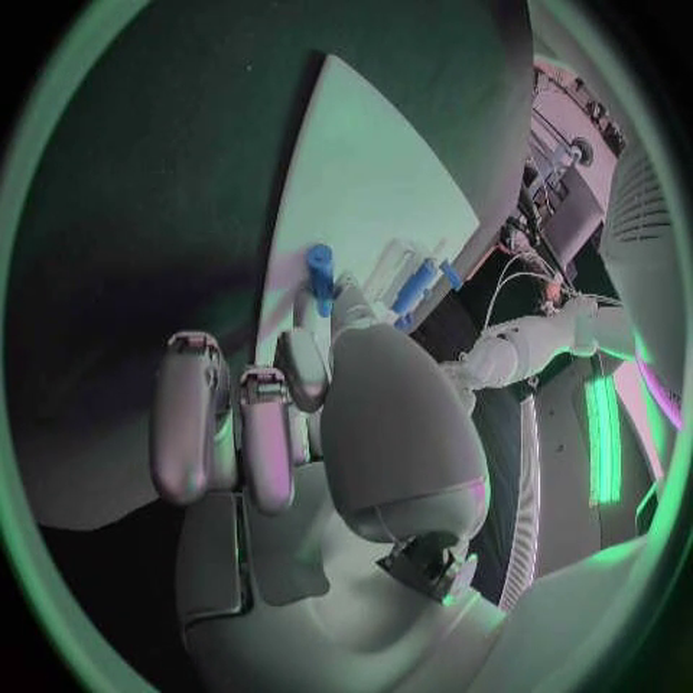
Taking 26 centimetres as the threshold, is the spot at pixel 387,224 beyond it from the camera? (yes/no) no
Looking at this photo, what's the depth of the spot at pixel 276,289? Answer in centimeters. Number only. 11
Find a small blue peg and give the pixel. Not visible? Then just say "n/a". 319,276
